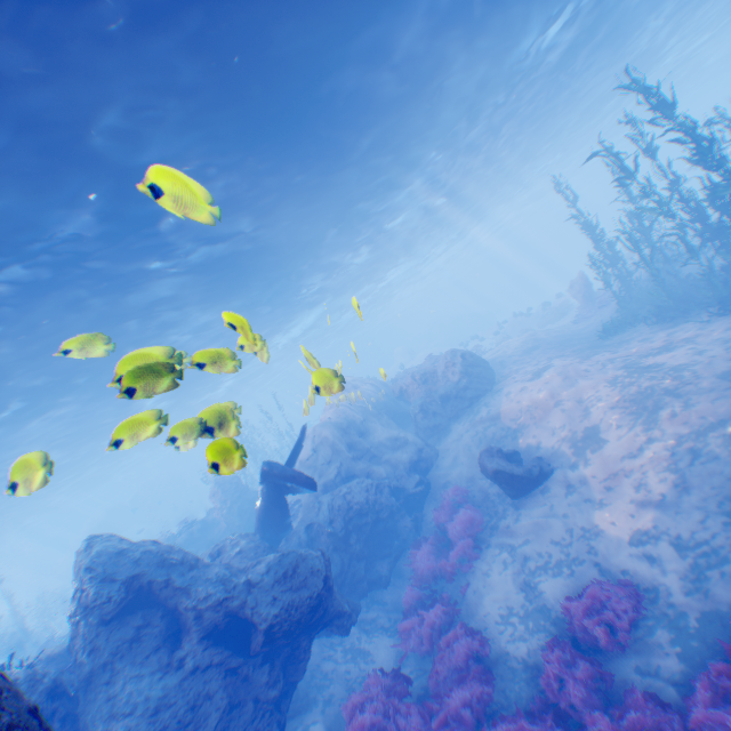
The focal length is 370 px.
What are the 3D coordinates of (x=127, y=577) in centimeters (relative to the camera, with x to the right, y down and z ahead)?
(-568, 505, 871)

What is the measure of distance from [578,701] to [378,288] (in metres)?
39.5

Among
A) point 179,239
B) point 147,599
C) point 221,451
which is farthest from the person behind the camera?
point 179,239

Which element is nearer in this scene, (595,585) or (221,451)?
(221,451)

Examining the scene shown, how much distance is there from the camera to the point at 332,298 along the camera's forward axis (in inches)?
1366

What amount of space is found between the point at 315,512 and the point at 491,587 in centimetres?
643

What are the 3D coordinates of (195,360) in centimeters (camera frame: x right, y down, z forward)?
(-190, -6, 409)

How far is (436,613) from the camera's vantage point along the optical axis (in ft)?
33.1

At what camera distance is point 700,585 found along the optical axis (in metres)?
6.77

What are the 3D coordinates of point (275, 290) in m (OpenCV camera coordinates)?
(-5.88, -4.91, 23.98)

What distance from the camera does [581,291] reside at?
81.5ft

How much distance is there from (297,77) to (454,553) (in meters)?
14.7

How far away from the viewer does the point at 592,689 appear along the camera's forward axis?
21.8 ft

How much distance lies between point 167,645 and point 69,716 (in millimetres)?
2178

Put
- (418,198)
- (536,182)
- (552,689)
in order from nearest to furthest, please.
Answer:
(552,689) < (418,198) < (536,182)

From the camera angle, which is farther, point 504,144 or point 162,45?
point 504,144

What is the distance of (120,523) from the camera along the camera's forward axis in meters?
50.1

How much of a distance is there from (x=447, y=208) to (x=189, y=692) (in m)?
31.4

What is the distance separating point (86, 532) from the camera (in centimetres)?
4906

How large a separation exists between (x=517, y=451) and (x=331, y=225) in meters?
14.7

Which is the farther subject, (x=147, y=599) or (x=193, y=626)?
(x=147, y=599)

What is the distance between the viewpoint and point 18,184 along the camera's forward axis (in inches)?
329

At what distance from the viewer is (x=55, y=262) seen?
434 inches
